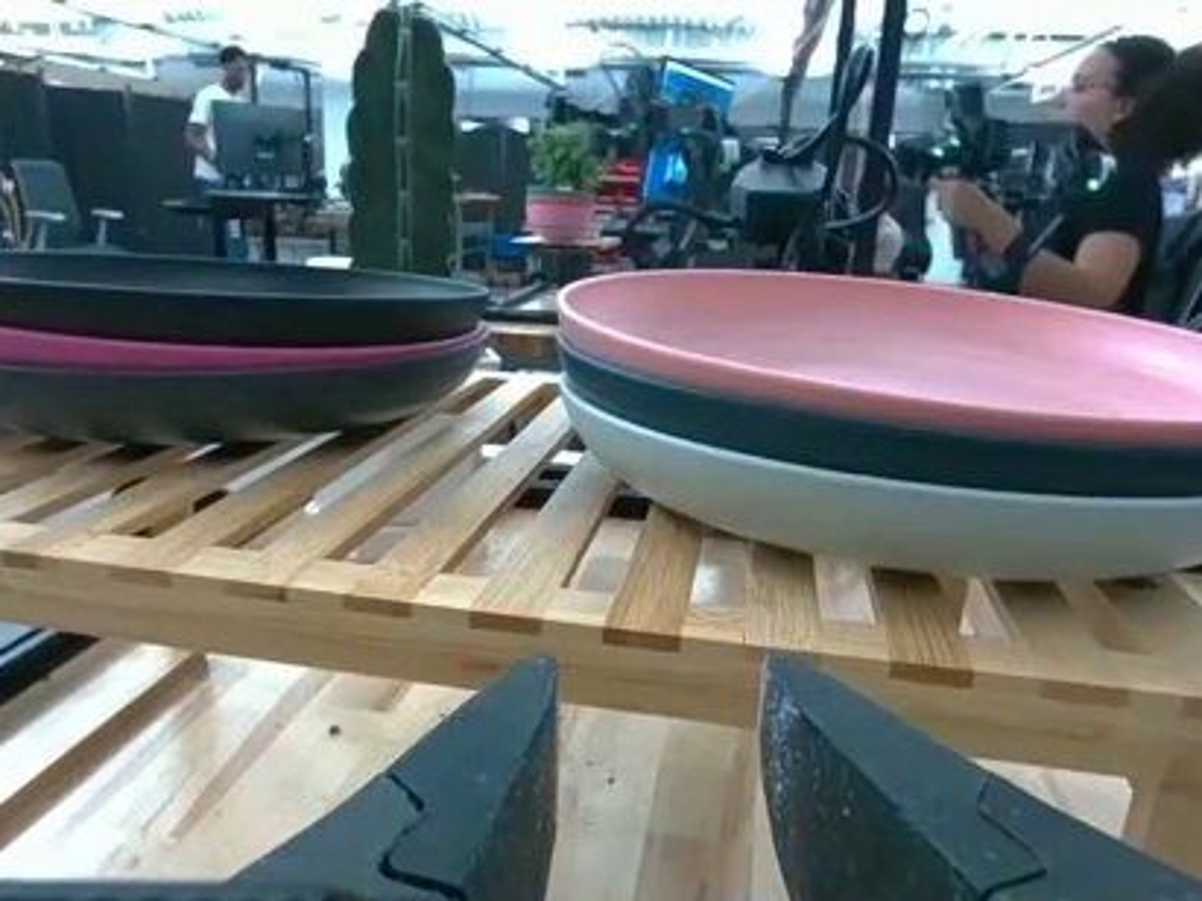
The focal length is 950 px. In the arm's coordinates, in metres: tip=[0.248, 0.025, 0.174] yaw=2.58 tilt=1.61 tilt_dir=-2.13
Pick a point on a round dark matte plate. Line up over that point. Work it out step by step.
Round dark matte plate: at (127, 296)
Going straight down, the gripper lands at: (660, 891)
Error right in the picture ≈ -0.119 m
Error up in the picture ≈ 0.125 m
Picture right, in the arm's axes = (cos(yaw), sin(yaw)) = (cos(2.58), sin(2.58)) = (-0.846, 0.533)
Picture up, in the arm's axes = (-sin(yaw), cos(yaw)) = (-0.533, -0.846)
Move = error right * picture right + error up * picture up = -0.119 * (-0.846, 0.533) + 0.125 * (-0.533, -0.846) = (0.034, -0.169) m
Goal = tip + move = (0.248, 0.025) + (0.034, -0.169) = (0.282, -0.144) m
Length of the move = sqrt(0.034^2 + (-0.169)^2) = 0.172 m
Lined up to begin with (within 0.02 m)? 0.172 >= 0.02, so no
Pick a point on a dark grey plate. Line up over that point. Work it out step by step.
Dark grey plate: at (62, 405)
Going straight down, the gripper lands at: (660, 891)
Error right in the picture ≈ -0.137 m
Error up in the picture ≈ 0.123 m
Picture right, in the arm's axes = (cos(yaw), sin(yaw)) = (cos(2.58), sin(2.58)) = (-0.846, 0.533)
Picture up, in the arm's axes = (-sin(yaw), cos(yaw)) = (-0.533, -0.846)
Move = error right * picture right + error up * picture up = -0.137 * (-0.846, 0.533) + 0.123 * (-0.533, -0.846) = (0.050, -0.177) m
Goal = tip + move = (0.248, 0.025) + (0.050, -0.177) = (0.298, -0.152) m
Length of the move = sqrt(0.050^2 + (-0.177)^2) = 0.184 m
Lined up to begin with (within 0.02 m)? 0.184 >= 0.02, so no
